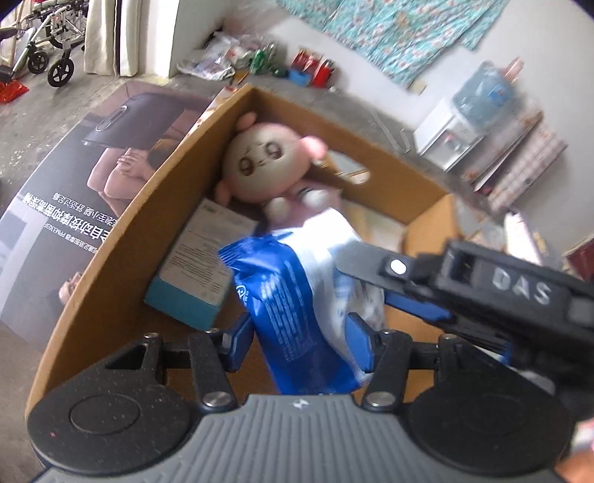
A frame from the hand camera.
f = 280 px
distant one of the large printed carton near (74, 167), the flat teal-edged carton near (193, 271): large printed carton
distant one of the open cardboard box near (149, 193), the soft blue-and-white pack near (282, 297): open cardboard box
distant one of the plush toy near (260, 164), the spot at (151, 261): plush toy near (260, 164)
